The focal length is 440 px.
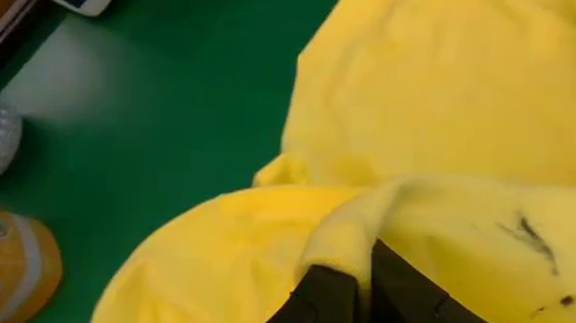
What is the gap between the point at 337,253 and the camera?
8.9 cm

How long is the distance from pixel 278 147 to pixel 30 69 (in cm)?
29.4

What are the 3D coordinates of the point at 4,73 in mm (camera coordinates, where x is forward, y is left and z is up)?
(449, 285, 89)

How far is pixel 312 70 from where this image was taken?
296 millimetres

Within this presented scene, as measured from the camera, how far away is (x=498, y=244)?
11.8cm

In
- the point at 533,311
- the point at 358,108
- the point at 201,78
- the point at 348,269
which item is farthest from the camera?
the point at 201,78

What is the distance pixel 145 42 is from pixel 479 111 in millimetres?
279

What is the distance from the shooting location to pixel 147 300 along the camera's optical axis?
9.88 inches

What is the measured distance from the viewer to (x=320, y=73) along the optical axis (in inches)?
11.49

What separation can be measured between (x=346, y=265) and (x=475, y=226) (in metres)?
0.055

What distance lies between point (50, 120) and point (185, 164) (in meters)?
0.162

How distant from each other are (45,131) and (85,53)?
80 mm

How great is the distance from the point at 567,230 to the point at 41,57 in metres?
0.462

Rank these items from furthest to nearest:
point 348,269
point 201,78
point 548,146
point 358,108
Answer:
point 201,78 > point 358,108 > point 548,146 > point 348,269

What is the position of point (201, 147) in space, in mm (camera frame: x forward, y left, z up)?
(315, 61, 10)

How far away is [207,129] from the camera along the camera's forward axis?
319mm

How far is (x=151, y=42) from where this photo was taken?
0.377 m

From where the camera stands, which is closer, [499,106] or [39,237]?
[499,106]

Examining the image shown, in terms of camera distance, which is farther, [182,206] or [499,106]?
[182,206]

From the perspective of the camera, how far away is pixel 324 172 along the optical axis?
25.8 centimetres

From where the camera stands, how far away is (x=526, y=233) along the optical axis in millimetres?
122

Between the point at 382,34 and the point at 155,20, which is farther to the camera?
the point at 155,20

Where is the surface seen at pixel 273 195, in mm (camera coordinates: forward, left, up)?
(248, 8, -20)
